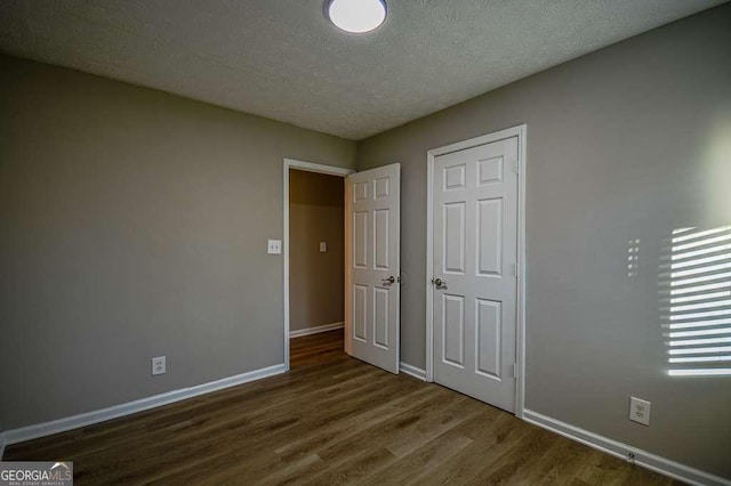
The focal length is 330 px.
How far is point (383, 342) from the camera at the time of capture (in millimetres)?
3309

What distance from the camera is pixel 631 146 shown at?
6.19ft

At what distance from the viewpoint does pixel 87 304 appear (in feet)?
7.47

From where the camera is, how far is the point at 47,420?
2.14 m

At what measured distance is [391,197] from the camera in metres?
3.24

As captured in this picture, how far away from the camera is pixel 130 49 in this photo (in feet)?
6.53

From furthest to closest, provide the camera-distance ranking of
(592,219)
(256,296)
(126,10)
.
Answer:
(256,296) > (592,219) > (126,10)

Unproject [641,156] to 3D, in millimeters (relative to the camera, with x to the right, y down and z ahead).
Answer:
(1571, -491, 1852)

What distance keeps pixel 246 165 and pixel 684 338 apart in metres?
3.30

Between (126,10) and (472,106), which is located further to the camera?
(472,106)

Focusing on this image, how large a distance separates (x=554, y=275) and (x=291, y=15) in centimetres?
224

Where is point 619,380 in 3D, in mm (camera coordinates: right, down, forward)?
(1504, 815, 1924)

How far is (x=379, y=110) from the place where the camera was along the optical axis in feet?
9.48

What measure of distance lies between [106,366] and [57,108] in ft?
5.95

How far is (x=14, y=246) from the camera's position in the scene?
80.5 inches

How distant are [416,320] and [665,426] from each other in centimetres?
180

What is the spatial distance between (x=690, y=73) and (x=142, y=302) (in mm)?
3744

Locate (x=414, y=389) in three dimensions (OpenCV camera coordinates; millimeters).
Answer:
(424, 1280, 2836)

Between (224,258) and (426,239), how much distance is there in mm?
1828

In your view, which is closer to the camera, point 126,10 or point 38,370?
point 126,10

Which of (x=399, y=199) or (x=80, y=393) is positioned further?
(x=399, y=199)

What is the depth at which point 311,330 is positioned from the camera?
4.68 m

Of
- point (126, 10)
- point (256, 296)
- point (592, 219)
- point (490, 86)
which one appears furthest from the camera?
point (256, 296)
